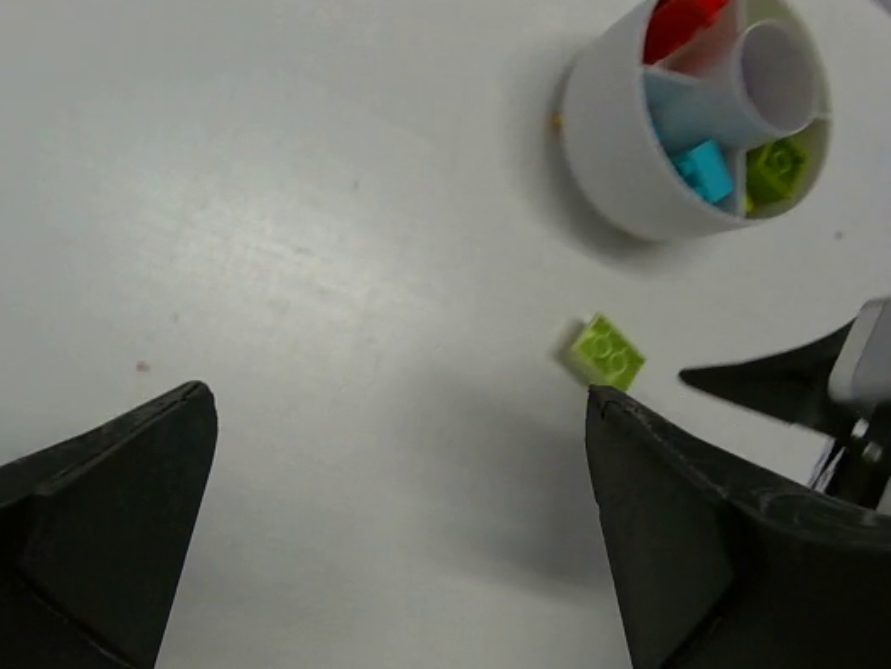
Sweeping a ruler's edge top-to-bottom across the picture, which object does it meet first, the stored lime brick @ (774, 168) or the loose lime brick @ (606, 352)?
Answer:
the stored lime brick
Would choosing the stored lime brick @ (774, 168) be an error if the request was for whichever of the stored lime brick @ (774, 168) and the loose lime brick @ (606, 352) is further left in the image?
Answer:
yes
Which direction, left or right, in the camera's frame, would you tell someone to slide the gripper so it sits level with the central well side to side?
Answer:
right
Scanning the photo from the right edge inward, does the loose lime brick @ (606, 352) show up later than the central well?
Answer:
yes
